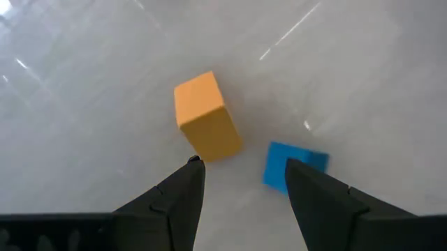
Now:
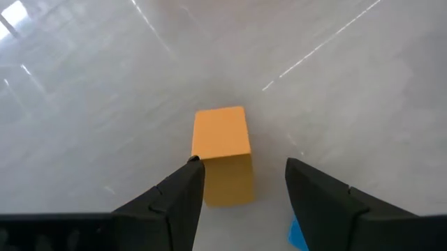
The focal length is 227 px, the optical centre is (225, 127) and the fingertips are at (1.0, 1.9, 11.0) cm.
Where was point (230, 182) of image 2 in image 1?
[213, 135]
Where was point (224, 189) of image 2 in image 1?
[208, 142]
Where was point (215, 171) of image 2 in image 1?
[197, 127]
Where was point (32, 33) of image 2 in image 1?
[20, 21]
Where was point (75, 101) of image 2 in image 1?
[69, 84]
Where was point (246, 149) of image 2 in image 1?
[219, 103]
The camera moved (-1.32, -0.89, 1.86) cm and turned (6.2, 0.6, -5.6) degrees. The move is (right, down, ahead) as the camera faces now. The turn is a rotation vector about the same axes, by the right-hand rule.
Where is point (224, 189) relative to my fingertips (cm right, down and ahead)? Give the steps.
Same point in image 1: (208, 142)
Lens distortion: small
Without the rotation = (208, 142) rotated by (-6.2, -0.6, 5.6) degrees = (203, 165)
Shift in y = 165 - 189 = -24 px
Pixels from centre = 165 - 127 = 38 px
Depth = (focal length × move down - pixels from centre × move ahead) / shift = (227 × (-0.89) - 38 × 1.86) / (-24) = (-202.03 - 70.68) / (-24) = -272.71 / (-24) = 11.4 cm
Right of the camera = (x - centre x) × depth / focal length = (224 - 225) × 11.4 / 227 = -0.1 cm
Down from the camera = (y - centre y) × depth / focal length = (189 - 127) × 11.4 / 227 = 3.1 cm
Offset = (right, down, depth) - fingertips = (-0.1, 3.1, 11.4) - (1.0, 1.9, 11.0) = (-1.1, 1.2, 0.4) cm
Between the fingers? maybe
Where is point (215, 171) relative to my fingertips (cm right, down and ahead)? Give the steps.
Same point in image 1: (197, 127)
Lens distortion: small
Without the rotation = (197, 127) rotated by (-6.2, -0.6, 5.6) degrees = (193, 149)
Shift in x = 193 - 215 = -22 px
Pixels from centre = 193 - 225 = -32 px
Depth = (focal length × move right - pixels from centre × move ahead) / shift = (227 × (-1.32) - (-32) × 1.86) / (-22) = (-299.64 - (-59.52)) / (-22) = -240.12 / (-22) = 10.9 cm
Right of the camera = (x - centre x) × depth / focal length = (215 - 225) × 10.9 / 227 = -0.5 cm
Down from the camera = (y - centre y) × depth / focal length = (171 - 127) × 10.9 / 227 = 2.1 cm
Offset = (right, down, depth) - fingertips = (-0.5, 2.1, 10.9) - (1.0, 1.9, 11.0) = (-1.5, 0.2, -0.1) cm
Between the fingers? yes
